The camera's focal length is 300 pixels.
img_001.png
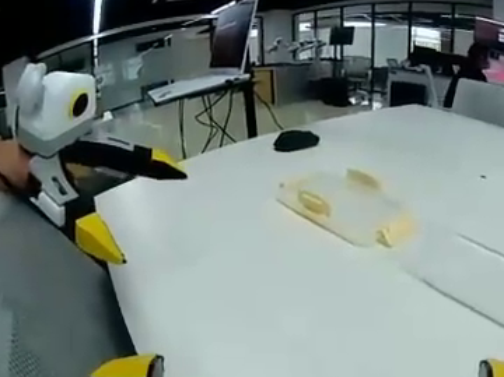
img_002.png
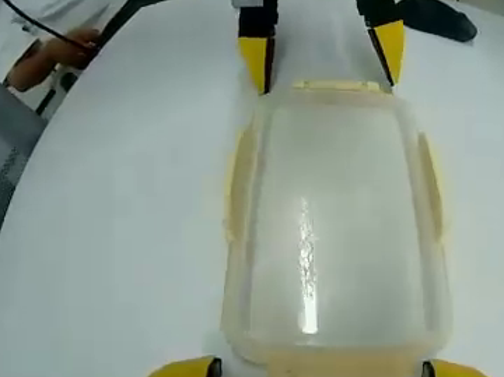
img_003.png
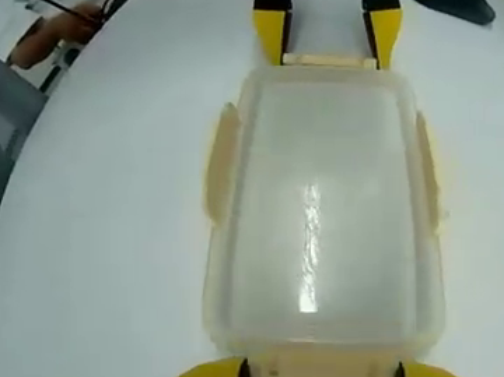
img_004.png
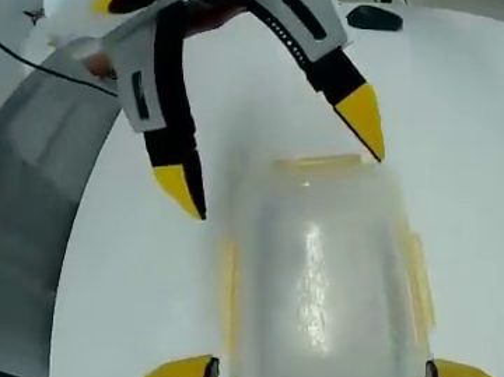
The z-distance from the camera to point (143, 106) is 15.5 centimeters.
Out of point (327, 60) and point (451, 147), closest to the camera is point (327, 60).
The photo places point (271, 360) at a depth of 19.6 centimeters.
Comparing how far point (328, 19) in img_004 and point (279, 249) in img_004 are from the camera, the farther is point (279, 249) in img_004.
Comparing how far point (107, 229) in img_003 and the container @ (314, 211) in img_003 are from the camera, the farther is point (107, 229) in img_003.
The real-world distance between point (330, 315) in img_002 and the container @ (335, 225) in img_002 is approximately 4.9 centimeters.
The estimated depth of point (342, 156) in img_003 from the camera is 15.5 centimeters.
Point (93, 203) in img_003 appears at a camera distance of 17.7 centimeters.
